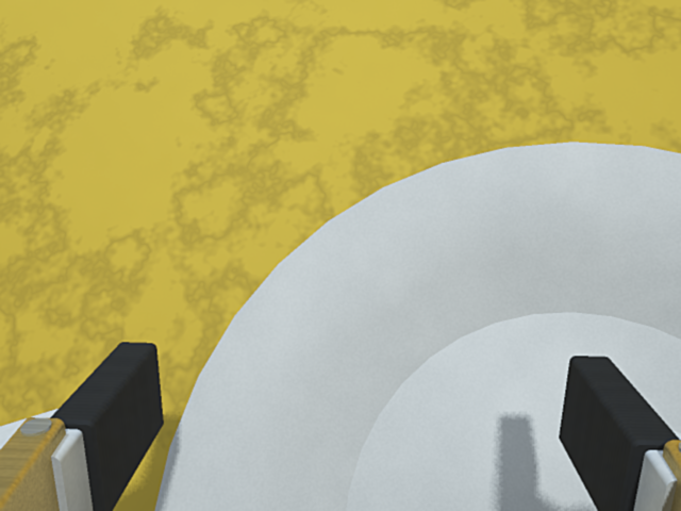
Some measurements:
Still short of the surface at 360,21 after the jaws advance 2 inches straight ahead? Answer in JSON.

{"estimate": true}

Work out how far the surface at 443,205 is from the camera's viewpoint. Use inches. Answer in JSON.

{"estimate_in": 7.1}

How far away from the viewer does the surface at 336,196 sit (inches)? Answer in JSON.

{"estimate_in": 8.1}

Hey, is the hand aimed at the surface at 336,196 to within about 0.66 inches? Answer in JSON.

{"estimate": false}

